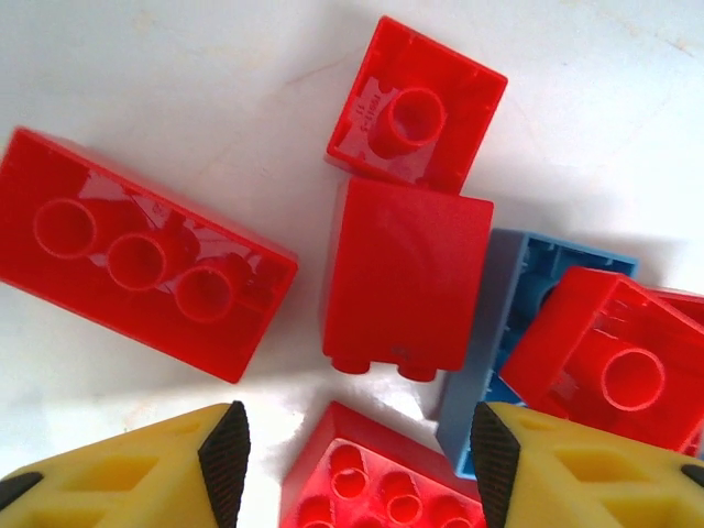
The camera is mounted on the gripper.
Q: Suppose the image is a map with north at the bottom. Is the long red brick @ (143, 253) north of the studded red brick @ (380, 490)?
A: No
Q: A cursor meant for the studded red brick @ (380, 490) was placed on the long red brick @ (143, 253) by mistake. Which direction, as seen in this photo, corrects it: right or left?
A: Right
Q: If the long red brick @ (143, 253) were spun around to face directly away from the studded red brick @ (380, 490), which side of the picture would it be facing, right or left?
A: Left
